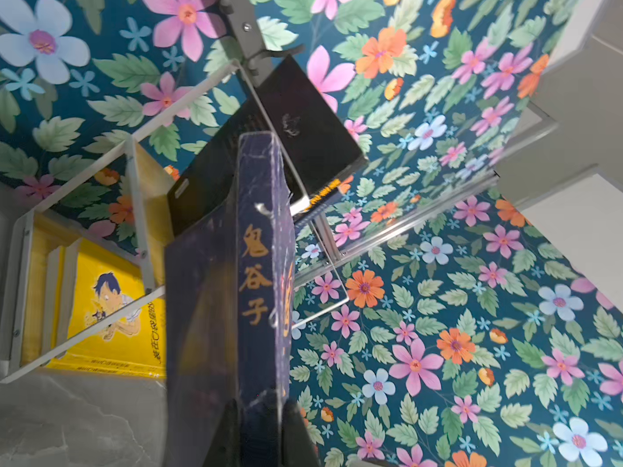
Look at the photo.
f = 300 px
I'm wondering how far the spot at (364, 437) is from the spot at (351, 186). (in inches) Number only.
=> 25.1
how far the spot at (282, 466) from the spot at (493, 430)
(in inches) Number only.
=> 36.6
Which one is farther, camera-wise: the spot at (282, 466) or the spot at (493, 430)?
=> spot at (493, 430)
Checking: how far is the spot at (359, 320) from the spot at (61, 238) in inches? Number only.
=> 31.8
Guess how far the spot at (351, 186) is from the lens. (in inches) Number only.
=> 30.6
Of the spot at (61, 238) and the spot at (33, 25), which lies nearer to the camera?
=> spot at (33, 25)
Tell me: the spot at (364, 437) or the spot at (359, 320), which is nearer the camera?
=> spot at (364, 437)
